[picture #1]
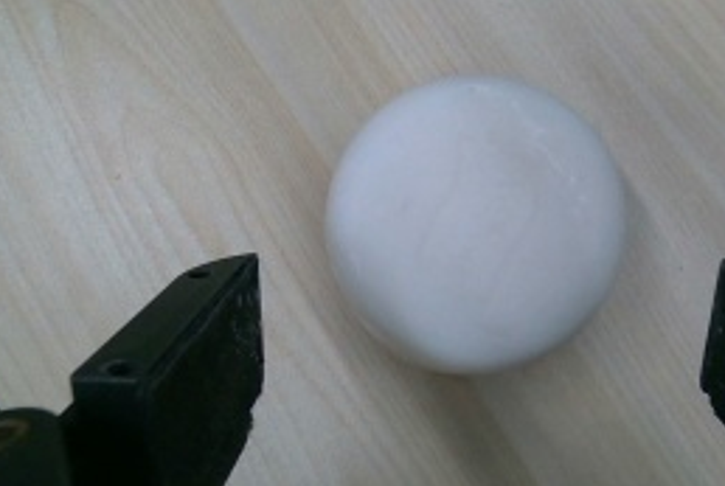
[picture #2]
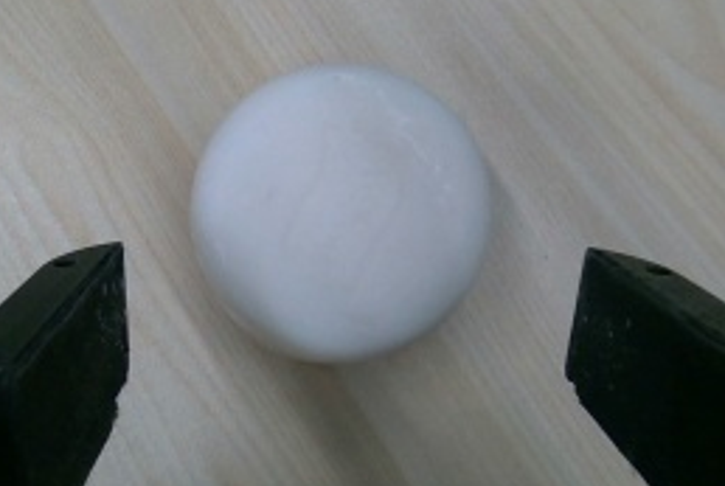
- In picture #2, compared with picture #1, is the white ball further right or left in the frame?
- left
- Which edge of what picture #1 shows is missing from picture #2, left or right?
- left
